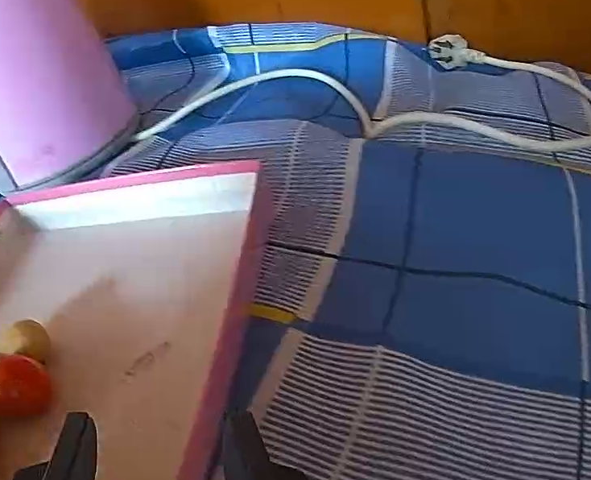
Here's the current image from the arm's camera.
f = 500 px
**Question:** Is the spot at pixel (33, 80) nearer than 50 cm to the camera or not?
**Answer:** yes

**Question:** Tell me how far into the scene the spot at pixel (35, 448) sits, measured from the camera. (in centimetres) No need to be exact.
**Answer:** 18 cm

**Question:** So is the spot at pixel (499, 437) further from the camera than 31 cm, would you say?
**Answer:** no

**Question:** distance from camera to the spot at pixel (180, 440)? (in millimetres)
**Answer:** 174 mm

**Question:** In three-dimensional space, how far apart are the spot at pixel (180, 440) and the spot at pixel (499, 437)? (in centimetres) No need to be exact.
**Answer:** 12 cm

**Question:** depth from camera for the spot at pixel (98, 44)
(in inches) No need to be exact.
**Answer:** 14 in

